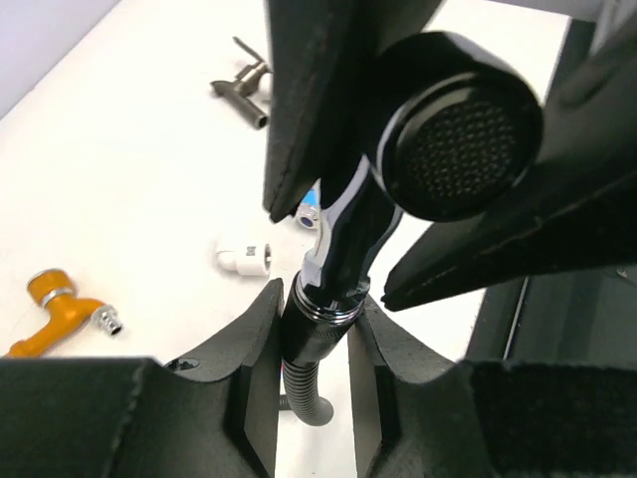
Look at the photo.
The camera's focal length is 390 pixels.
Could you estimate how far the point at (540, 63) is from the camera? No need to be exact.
approx. 0.51 m
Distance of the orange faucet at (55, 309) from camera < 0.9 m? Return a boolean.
true
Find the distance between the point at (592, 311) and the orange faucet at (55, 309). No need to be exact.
approx. 0.54 m
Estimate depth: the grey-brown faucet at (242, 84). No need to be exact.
approx. 0.52 m
